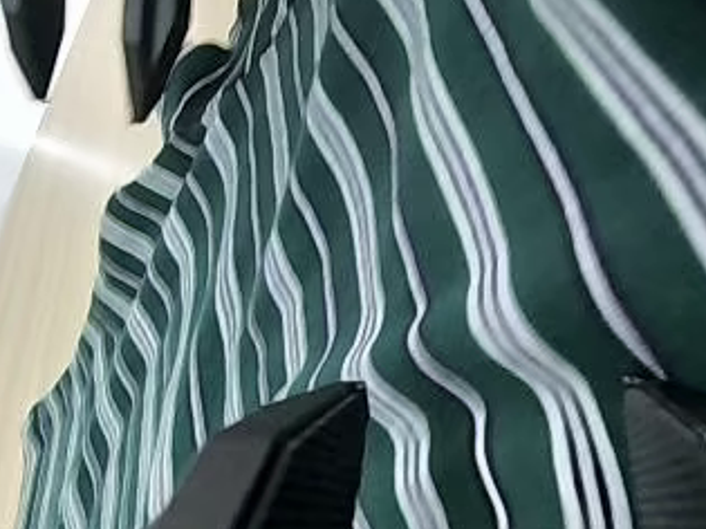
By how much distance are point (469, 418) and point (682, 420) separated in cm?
5.6

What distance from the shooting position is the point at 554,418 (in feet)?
0.347

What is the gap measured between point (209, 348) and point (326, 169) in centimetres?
9.3

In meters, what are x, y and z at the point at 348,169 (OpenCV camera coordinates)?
(-0.001, -0.026, 0.194)

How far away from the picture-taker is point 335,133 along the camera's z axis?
206mm

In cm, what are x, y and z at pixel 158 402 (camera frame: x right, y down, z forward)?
(-7.8, 5.7, 29.2)

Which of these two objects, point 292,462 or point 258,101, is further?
point 258,101

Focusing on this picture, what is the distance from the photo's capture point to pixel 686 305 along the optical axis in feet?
0.299

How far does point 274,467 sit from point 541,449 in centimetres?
5.4

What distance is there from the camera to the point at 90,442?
1.169 feet

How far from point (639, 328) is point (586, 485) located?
2.6cm

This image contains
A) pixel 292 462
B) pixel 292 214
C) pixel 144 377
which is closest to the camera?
pixel 292 462

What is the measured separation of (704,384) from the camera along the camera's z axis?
81 millimetres

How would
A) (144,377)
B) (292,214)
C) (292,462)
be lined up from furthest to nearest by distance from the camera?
1. (144,377)
2. (292,214)
3. (292,462)

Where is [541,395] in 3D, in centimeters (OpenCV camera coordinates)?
(3.2, 2.2, 11.0)

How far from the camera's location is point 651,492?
81 mm

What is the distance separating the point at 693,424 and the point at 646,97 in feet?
0.193

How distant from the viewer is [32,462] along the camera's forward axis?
1.432ft

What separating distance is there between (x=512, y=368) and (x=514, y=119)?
0.156 ft

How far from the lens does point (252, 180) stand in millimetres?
263

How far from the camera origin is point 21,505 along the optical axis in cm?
43.0

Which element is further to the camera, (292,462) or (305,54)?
(305,54)
